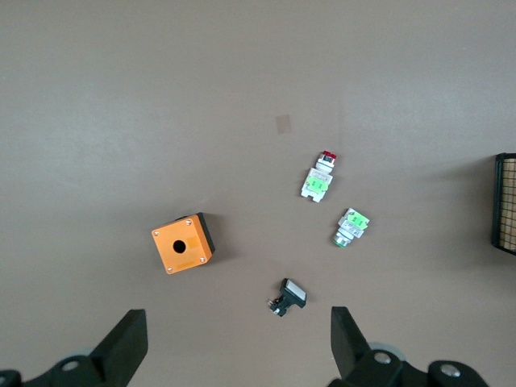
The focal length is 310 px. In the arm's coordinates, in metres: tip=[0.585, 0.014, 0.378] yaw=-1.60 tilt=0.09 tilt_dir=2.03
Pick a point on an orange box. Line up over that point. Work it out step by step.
Orange box: pixel (183, 241)
Spot straight below the gripper: (272, 203)
Offset right in the picture ~ -0.142 m
Offset up in the picture ~ -0.050 m
Picture right, in the arm's axes = (cos(yaw), sin(yaw)) = (cos(-1.60), sin(-1.60)) = (-0.029, -1.000)
Picture up, in the arm's axes = (-sin(yaw), cos(yaw)) = (1.000, -0.029)
Move = offset right * picture right + offset up * picture up = -0.142 * (-0.029, -1.000) + (-0.050) * (1.000, -0.029) = (-0.046, 0.143) m
Target = tip + move = (0.585, 0.014) + (-0.046, 0.143) = (0.539, 0.157) m
Length of the move = sqrt((-0.046)**2 + 0.143**2) = 0.150 m
Lined up to begin with (within 0.02 m)? 0.150 >= 0.02, so no
